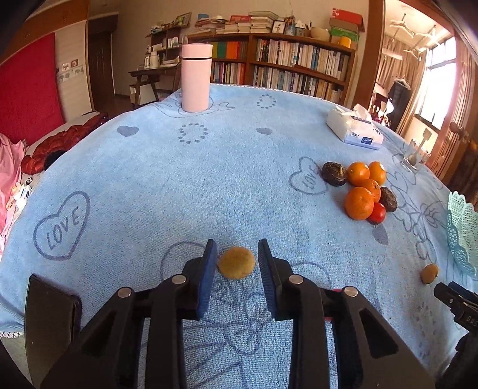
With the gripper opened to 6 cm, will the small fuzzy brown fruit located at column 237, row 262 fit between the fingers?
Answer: yes
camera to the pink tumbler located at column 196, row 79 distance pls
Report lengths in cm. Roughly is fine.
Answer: about 32 cm
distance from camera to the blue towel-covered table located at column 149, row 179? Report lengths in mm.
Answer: about 189 mm
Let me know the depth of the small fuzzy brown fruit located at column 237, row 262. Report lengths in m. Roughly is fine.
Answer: about 0.13 m
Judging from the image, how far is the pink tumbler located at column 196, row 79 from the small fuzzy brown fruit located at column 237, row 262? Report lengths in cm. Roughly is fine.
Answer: about 36 cm
